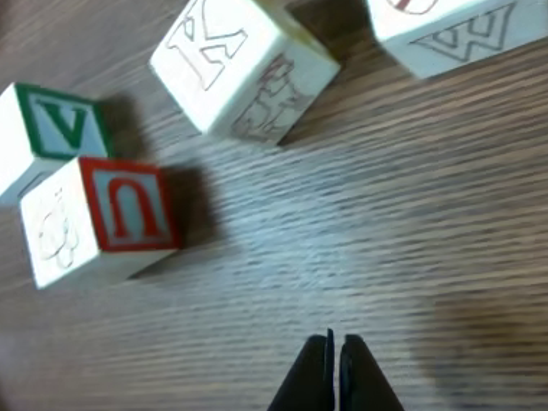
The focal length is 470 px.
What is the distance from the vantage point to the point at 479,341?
10.2 cm

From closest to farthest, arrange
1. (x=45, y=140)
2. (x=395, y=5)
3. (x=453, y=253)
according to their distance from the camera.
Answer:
(x=395, y=5) < (x=453, y=253) < (x=45, y=140)

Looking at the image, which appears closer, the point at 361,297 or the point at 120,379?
the point at 361,297

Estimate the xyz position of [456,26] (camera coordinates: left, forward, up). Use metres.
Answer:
(-0.035, 0.084, 0.034)

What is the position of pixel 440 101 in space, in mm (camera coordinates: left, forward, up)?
(-40, 108, 25)

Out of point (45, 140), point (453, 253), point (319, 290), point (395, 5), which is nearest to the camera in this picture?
point (395, 5)

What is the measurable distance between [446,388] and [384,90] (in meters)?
0.07

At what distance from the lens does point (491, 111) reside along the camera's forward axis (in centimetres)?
10.1

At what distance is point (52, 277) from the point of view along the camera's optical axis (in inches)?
5.61

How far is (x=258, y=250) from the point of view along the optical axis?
0.14 metres

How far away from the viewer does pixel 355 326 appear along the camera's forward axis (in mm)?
120

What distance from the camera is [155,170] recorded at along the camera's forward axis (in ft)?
0.52

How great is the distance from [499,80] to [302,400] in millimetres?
81

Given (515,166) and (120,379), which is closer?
(515,166)

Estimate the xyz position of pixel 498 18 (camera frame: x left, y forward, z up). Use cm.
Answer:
(-4.2, 8.2, 3.5)

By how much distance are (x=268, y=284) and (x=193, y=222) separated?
3.4 cm

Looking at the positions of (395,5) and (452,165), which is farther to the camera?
(452,165)

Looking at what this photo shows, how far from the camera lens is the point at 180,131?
15.7 cm

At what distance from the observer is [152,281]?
163 millimetres

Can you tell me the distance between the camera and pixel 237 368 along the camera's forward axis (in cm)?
14.2

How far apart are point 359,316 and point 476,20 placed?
0.07 metres

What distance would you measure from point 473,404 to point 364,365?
0.04m
